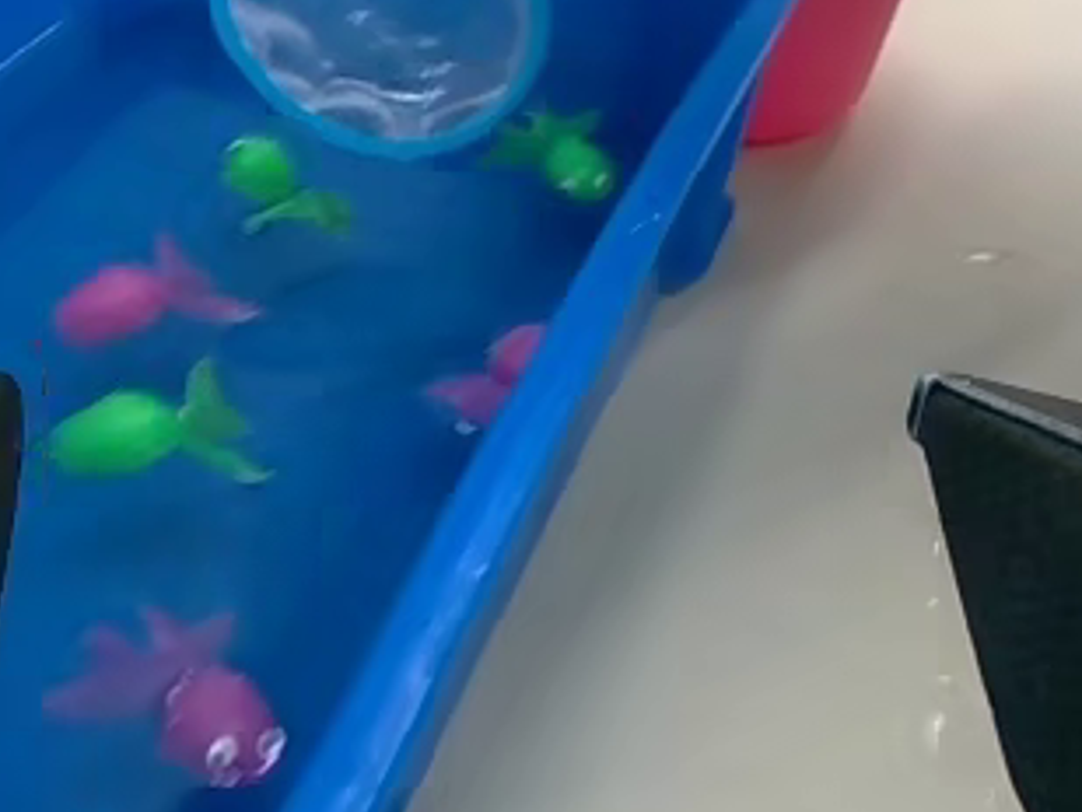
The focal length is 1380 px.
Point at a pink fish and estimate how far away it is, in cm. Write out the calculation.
Location: (218, 733)
Opposite edges: (86, 640), (278, 725)
Span in the image = √((278 - 86)² + (725 - 640)²) = 210 px
Actual span ≈ 3.8 cm
Distance from the camera = focal length · actual span / span in the image = 1380 · 3.8 / 210 = 25.0 cm
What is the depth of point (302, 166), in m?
0.369
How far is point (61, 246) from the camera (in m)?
0.338
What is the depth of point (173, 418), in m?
0.276
